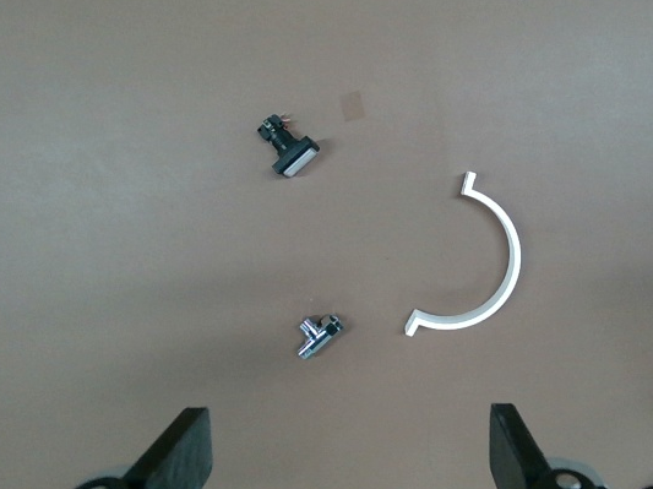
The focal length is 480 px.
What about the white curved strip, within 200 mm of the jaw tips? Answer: No
